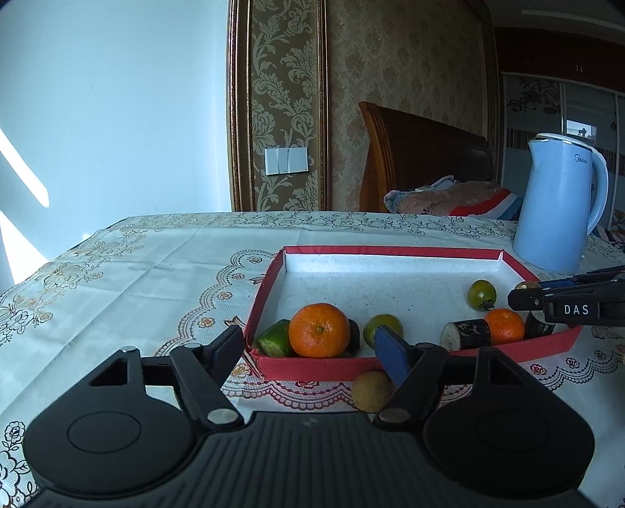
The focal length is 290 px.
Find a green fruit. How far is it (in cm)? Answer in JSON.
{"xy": [483, 295], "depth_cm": 26.8}
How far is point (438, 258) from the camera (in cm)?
36.2
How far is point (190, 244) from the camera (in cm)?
47.5
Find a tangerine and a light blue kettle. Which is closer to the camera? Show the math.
Tangerine: at (320, 328), depth ≈ 19.2 cm
Light blue kettle: at (556, 219), depth ≈ 35.3 cm
Comparison: 19.2 < 35.3
Answer: tangerine
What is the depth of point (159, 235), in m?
0.53
